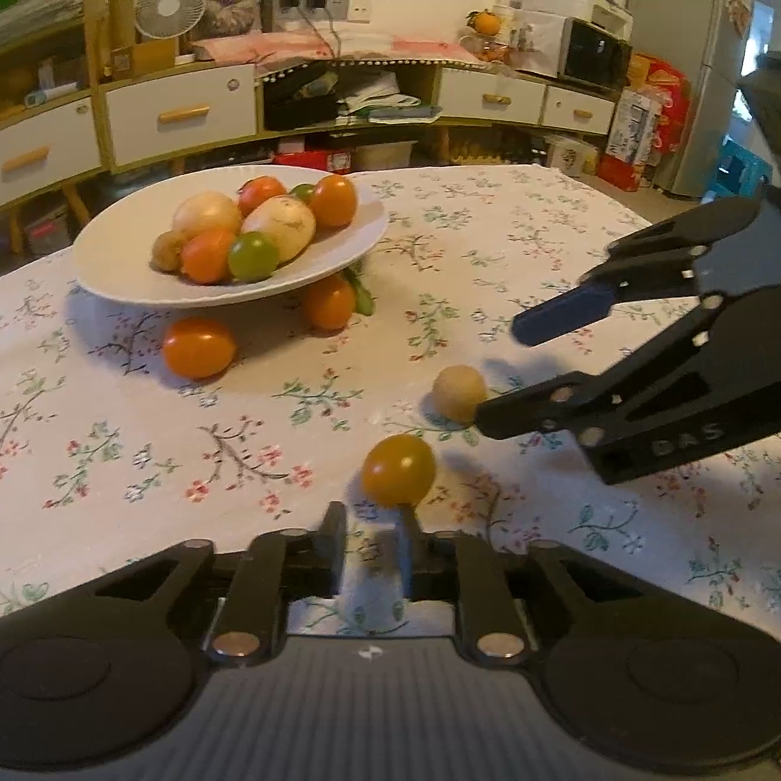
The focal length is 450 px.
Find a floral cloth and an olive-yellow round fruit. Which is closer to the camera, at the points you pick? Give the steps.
Floral cloth: at (57, 456), depth: about 17.6 cm
Olive-yellow round fruit: at (458, 386), depth: about 19.9 cm
Comparison: 17.6 < 19.9
Closer: floral cloth
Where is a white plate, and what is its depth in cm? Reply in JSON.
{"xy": [111, 250], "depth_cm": 24.7}
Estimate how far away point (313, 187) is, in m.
0.281
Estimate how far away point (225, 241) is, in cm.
24.5
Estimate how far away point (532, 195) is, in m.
0.424
